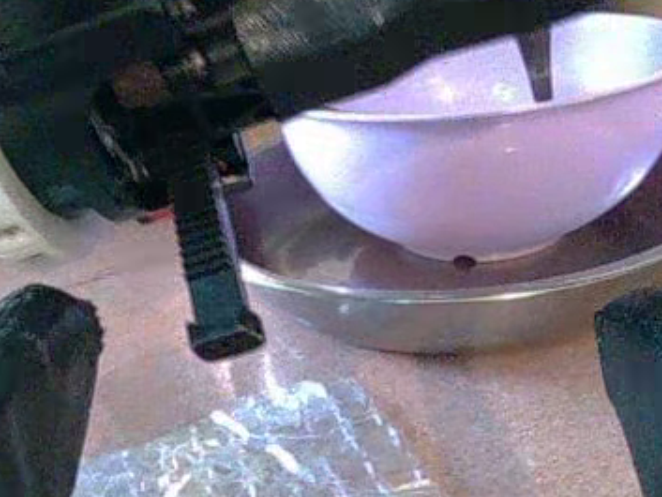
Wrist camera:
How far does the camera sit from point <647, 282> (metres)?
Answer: Somewhere near 0.197m.
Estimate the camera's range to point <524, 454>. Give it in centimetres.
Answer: Somewhere near 18.6cm.
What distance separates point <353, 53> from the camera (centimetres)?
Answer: Point <353, 53> sits about 11.4cm away.
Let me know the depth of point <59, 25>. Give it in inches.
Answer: Maybe 4.4in.
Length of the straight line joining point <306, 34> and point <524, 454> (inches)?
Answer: They're about 4.8in apart.
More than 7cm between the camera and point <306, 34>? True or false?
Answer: True
